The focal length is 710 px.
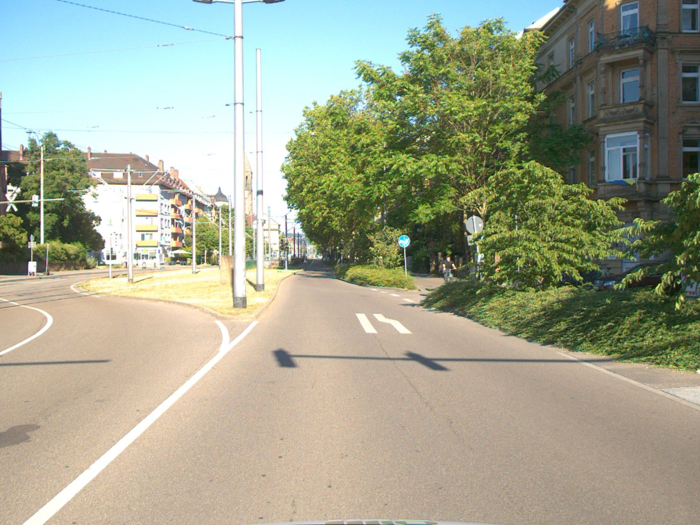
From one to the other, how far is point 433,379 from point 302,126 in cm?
6887

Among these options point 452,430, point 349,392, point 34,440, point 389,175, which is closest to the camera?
point 34,440

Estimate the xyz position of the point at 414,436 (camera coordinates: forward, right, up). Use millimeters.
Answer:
(6444, 584, -1509)

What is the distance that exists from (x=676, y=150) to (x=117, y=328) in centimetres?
3114

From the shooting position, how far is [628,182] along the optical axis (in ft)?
120

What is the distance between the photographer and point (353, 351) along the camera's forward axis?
12.1 meters

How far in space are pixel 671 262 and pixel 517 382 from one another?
10.7 ft

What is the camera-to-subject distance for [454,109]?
1473 inches

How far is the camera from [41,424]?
6.80 m

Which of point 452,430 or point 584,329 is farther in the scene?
point 584,329

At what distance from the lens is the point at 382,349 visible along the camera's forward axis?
41.1ft

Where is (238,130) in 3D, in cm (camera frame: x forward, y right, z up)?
(2002, -316, 357)

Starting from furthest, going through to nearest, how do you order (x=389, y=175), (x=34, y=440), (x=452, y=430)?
(x=389, y=175) → (x=452, y=430) → (x=34, y=440)

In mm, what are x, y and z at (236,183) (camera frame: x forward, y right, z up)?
(20053, -3242, 2136)

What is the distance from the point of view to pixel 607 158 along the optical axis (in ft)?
123

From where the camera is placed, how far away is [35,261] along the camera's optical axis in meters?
74.8

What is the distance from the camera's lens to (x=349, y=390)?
8.64m

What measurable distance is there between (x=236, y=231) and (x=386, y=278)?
18042 mm

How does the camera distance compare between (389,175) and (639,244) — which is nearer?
(639,244)

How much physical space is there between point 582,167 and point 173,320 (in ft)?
101

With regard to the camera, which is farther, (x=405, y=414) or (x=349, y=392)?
(x=349, y=392)

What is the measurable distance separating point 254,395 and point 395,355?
420 cm

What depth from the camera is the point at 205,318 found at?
18.0 metres
